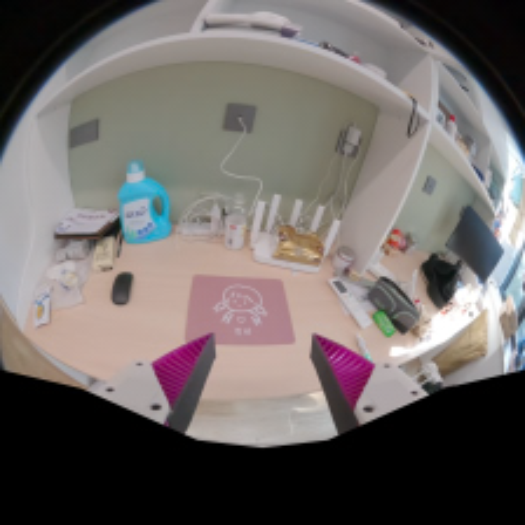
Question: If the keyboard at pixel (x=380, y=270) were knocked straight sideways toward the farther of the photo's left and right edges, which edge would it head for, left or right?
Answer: left

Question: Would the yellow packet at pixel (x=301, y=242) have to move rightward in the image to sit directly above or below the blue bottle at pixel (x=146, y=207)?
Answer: no

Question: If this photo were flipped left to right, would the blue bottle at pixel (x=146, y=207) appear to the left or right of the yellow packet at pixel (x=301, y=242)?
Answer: right

